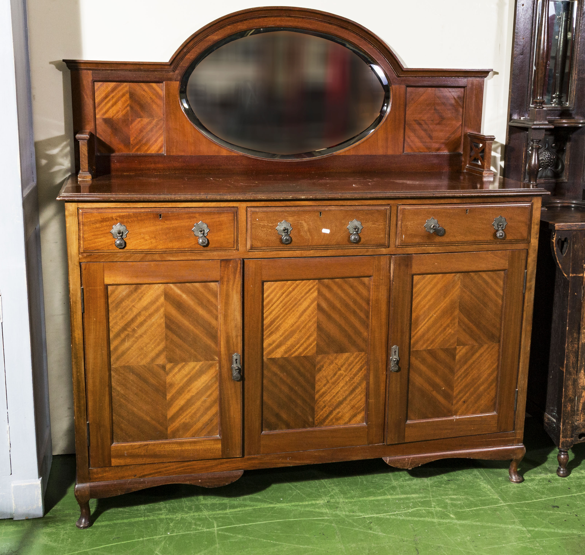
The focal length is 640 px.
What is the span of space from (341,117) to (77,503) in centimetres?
202

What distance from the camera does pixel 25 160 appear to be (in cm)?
259

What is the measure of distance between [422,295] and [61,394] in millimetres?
1720

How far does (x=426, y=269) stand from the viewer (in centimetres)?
257

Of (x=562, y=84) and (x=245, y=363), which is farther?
(x=562, y=84)

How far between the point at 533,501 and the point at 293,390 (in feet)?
3.71

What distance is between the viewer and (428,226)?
2.52 meters

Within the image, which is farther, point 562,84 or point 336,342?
point 562,84

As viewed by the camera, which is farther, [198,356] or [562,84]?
[562,84]

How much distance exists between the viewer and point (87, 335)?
238 centimetres

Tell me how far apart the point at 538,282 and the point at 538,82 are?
943mm

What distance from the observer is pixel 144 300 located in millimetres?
2395

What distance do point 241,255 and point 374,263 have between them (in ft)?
1.74

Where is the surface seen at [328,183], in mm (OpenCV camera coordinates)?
(148, -387, 2660)

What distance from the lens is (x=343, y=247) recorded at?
2.49m

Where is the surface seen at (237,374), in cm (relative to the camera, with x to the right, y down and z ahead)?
(-21, 38, 250)

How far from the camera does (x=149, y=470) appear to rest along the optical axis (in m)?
2.52

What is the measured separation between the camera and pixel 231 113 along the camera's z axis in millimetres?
2832

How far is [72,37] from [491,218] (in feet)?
6.20

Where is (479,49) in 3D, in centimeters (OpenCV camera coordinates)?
(89, -108, 306)

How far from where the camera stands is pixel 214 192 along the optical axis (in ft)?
7.73
